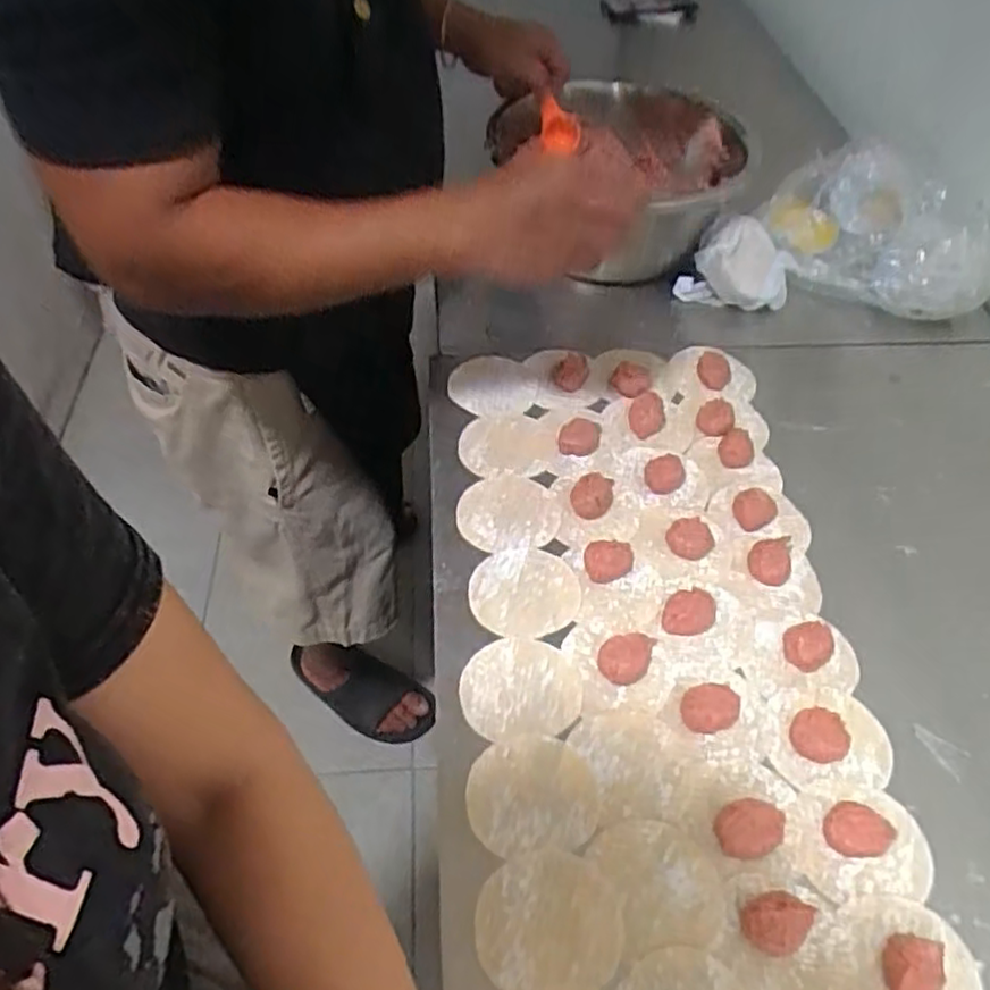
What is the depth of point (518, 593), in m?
0.62
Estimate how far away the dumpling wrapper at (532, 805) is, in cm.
51.1
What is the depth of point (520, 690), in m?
0.56
